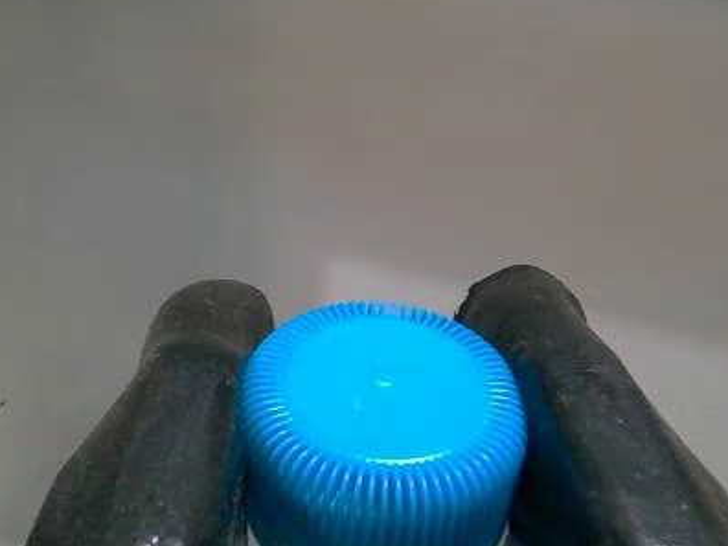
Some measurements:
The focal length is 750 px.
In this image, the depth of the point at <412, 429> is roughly three inches.
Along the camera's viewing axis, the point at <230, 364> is three inches out.
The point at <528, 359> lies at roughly three inches from the camera.
